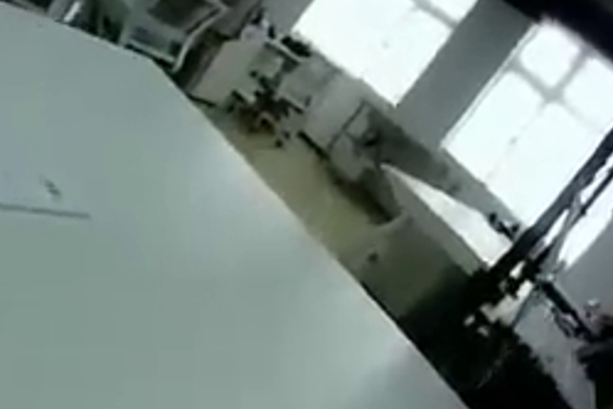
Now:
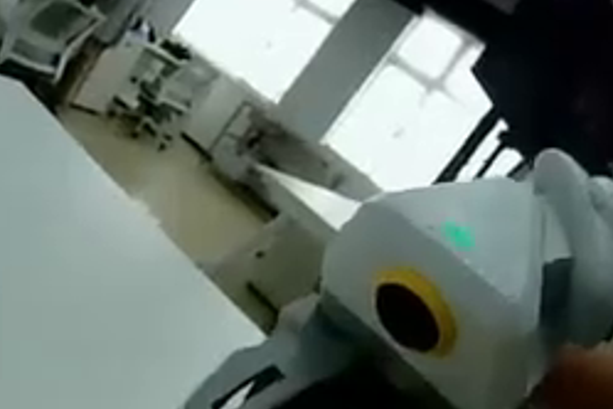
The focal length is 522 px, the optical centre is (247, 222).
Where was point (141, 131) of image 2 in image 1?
[259, 127]
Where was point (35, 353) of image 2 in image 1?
[162, 321]
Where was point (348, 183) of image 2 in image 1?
[465, 190]
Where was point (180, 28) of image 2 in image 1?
[300, 25]
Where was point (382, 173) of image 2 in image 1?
[499, 182]
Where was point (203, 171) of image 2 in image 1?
[319, 169]
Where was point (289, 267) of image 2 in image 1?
[402, 271]
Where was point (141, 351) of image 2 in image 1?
[273, 330]
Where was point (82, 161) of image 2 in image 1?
[211, 137]
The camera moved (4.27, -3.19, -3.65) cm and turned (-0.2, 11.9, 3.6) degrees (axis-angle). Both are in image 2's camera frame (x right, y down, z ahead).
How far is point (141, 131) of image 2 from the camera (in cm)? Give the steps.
In image 1: (259, 127)
Lens distortion: small
Without the rotation = (259, 127) rotated by (0.2, -11.9, -3.6) degrees = (143, 126)
Parallax in y = 126 - 131 = -5 px, too small to triangulate
Depth ≈ 481.6 cm
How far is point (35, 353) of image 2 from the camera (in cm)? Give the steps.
In image 1: (162, 321)
Lens distortion: too large to triangulate
Depth ≈ 45.2 cm
